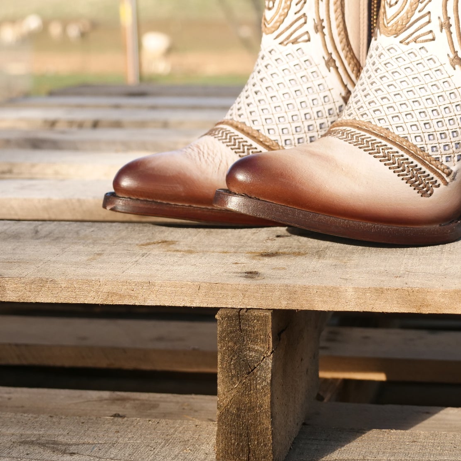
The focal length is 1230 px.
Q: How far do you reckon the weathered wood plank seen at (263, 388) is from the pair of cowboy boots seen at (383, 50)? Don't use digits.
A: twenty-three centimetres
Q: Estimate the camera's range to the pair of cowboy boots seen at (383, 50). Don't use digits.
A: seventy-eight centimetres
